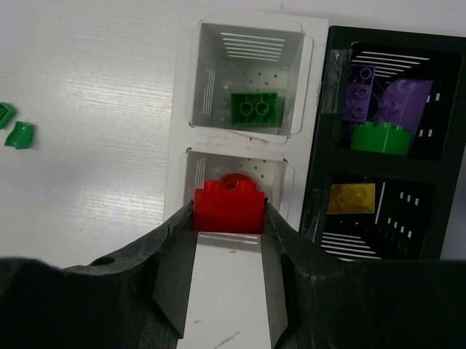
Q: which one's actually smaller, the tiny green lego @ (x=253, y=109) or the red lego @ (x=222, y=210)?
A: The red lego
Q: Judging by depth from the camera, is the tiny green lego @ (x=253, y=109) farther or closer than the red lego @ (x=222, y=210)?
A: Farther
Q: quick one: in the image, would the tiny green lego @ (x=253, y=109) go down or up to get to the red lego @ (x=222, y=210)?
A: Down
